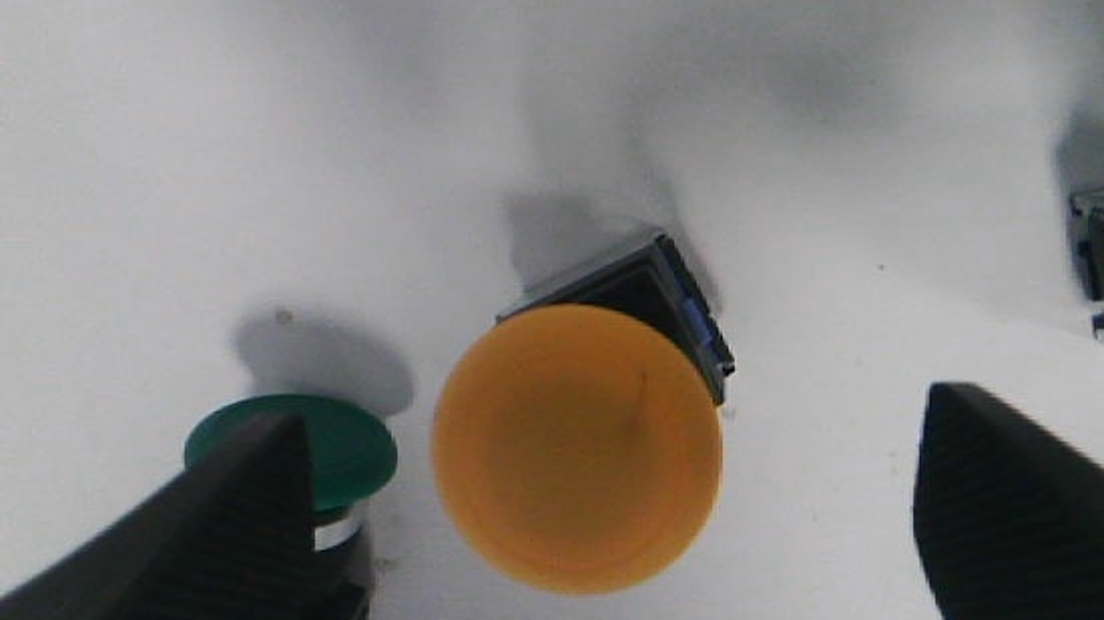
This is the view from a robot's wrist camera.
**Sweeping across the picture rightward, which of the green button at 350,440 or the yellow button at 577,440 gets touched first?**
the green button

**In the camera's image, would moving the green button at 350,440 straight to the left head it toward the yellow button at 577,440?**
no

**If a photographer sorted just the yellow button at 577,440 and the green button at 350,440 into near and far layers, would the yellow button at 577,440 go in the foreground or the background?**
the foreground

